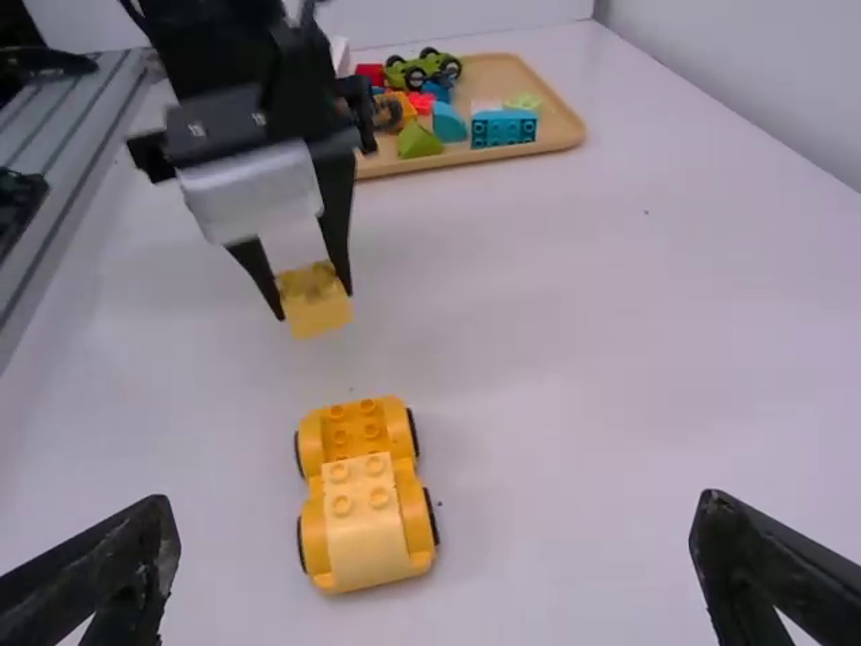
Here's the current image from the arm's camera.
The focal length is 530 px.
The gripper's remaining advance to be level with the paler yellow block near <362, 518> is 9.3 cm.
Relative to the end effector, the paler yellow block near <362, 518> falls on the left.
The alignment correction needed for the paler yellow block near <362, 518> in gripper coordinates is 3.0 cm left and 9.5 cm down.
